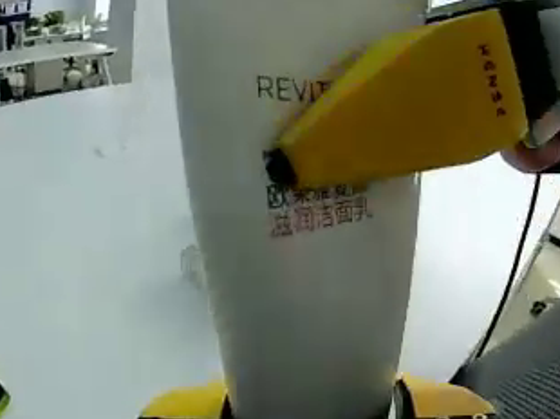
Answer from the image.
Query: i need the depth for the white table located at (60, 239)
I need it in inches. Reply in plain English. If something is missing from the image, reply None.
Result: 14.8 inches, roughly.
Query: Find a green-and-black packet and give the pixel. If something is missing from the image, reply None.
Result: None
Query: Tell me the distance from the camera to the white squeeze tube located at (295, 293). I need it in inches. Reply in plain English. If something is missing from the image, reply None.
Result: About 2.7 inches from the camera.
